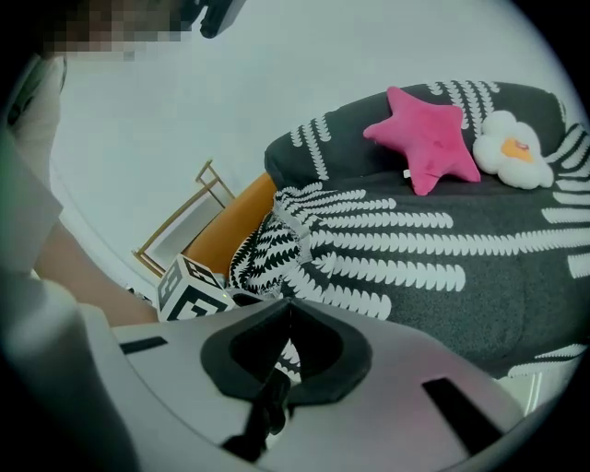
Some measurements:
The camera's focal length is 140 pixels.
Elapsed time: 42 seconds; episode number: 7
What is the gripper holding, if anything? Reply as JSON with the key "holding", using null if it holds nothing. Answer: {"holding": null}
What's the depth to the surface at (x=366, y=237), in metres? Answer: 0.294
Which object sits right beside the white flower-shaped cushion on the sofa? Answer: A pink star-shaped cushion sits next to it.
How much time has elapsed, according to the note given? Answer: The elapsed time is 42 seconds.
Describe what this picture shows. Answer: A wide-angle view past a gripper shows a sofa with a dark and white patterned cover, with a pink star cushion and a white flower cushion on it, against a pale wall.
